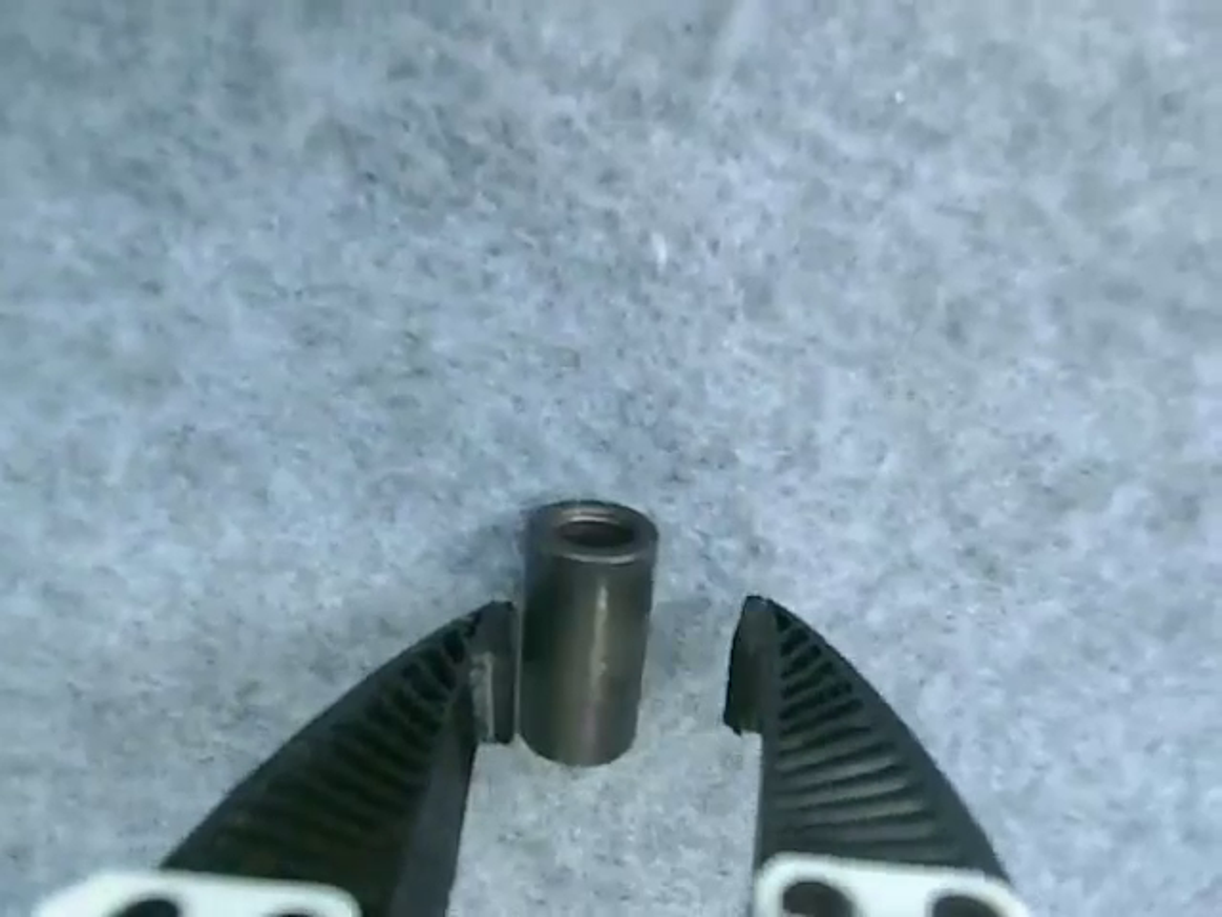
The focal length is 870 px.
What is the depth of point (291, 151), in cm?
10.2
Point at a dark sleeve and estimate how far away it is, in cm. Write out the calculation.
Position in the image: (589, 633)
Edges: (582, 765), (592, 502)
Apparent size = sqrt((592 - 582)^2 + (765 - 502)^2) = 263 px
Real size ≈ 3.4 cm
Depth = focal length * real size / apparent size = 870 * 3.4 / 263 = 11.2 cm
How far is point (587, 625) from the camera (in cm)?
10.6
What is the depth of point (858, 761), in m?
0.09
